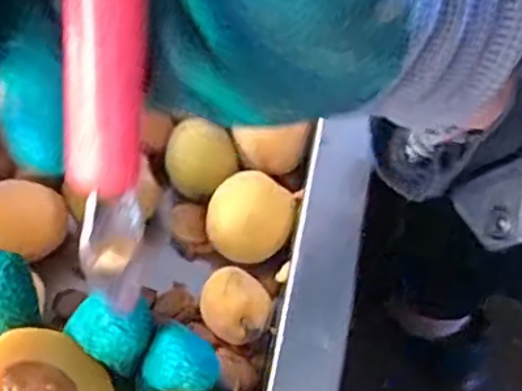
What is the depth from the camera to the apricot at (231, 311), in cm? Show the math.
Opposite edges: (235, 266), (235, 347)
True span parallel to the image plane: about 3.5 cm
Span in the image = 347 - 266 = 81 px
Focal length: about 740 px
Depth = focal length * true span / span in the image = 740 * 3.5 / 81 = 32.0 cm
